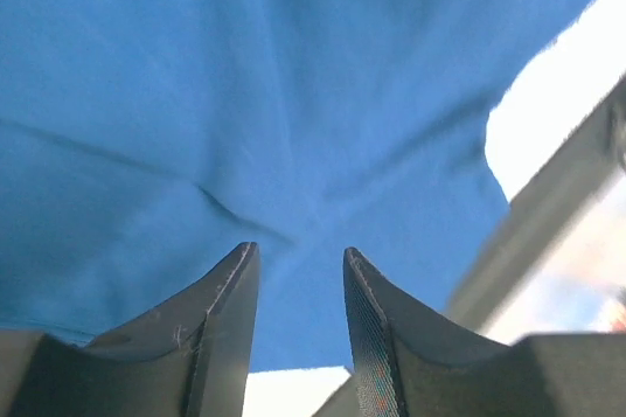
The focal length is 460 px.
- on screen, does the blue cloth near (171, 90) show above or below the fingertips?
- above
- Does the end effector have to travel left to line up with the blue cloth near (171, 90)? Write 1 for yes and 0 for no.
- 1
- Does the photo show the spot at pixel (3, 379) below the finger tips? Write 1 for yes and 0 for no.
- 1
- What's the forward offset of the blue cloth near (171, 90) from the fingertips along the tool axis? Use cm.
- 5.9 centimeters
